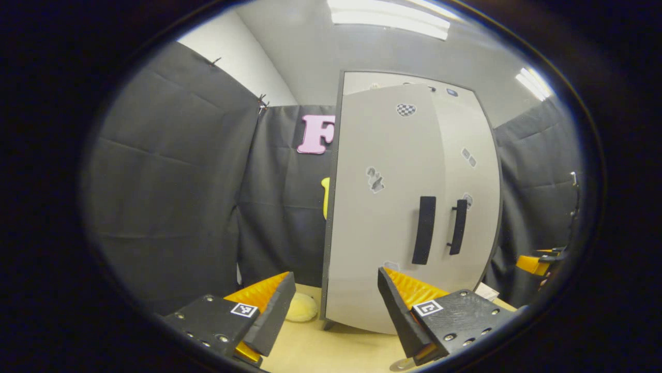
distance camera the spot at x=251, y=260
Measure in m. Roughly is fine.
~0.88 m
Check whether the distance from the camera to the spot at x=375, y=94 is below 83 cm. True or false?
true
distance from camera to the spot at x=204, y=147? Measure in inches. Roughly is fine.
~27 in
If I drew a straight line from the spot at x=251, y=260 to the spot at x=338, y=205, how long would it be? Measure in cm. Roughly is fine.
~84 cm
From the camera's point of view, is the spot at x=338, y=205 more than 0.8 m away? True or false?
false
